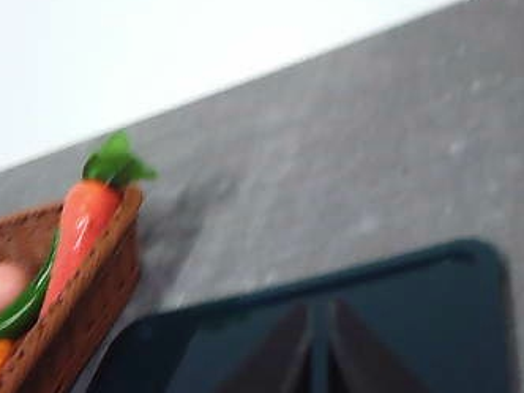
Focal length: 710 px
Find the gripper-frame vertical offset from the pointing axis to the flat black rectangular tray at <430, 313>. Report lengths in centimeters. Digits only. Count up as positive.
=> -14.4
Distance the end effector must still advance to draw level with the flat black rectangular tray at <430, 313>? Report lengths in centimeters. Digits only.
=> 21.5
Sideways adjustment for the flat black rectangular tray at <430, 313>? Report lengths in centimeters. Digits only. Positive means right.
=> +6.0
